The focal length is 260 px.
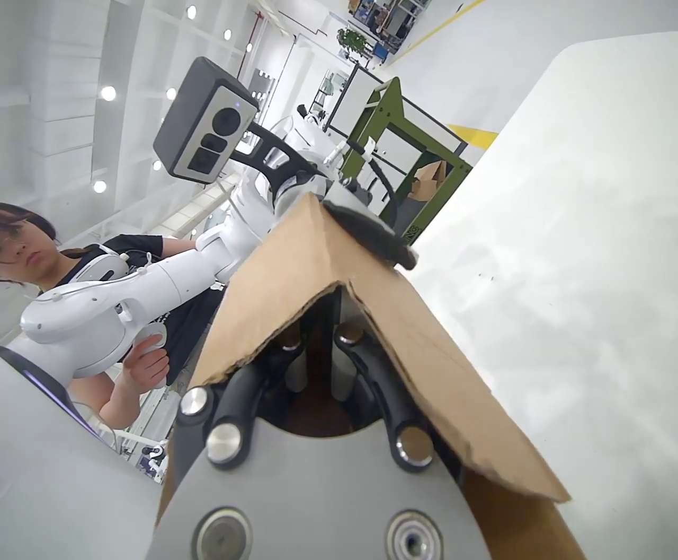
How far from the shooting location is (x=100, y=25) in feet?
8.618

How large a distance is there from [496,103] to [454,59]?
965 mm

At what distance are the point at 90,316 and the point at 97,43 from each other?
4494 millimetres

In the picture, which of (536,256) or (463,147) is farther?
(463,147)

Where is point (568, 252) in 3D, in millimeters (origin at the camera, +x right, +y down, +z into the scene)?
(249, -16, 256)

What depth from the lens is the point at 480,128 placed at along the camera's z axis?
1.327 meters

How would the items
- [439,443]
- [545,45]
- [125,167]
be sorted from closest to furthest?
[439,443] < [545,45] < [125,167]

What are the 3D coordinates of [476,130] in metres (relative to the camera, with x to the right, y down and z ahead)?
(0.773, -0.748, 1.342)

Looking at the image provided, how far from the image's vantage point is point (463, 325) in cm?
35.0

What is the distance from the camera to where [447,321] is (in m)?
0.380

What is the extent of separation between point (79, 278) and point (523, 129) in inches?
35.68

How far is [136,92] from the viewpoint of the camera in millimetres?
3352

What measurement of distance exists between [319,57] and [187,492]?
550.4 centimetres

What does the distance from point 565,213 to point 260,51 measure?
229.51 inches

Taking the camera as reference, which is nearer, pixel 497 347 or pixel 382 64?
pixel 497 347

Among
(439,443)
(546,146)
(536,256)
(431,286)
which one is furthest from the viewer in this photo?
(431,286)

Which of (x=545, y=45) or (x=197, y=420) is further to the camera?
(x=545, y=45)

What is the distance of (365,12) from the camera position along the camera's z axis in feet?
10.129

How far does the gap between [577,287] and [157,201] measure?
570.3 centimetres

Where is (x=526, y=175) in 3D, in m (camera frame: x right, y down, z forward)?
(0.266, -0.128, 0.339)

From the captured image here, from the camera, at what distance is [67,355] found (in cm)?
31.1

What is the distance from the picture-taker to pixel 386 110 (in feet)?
2.093

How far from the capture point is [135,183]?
4020mm
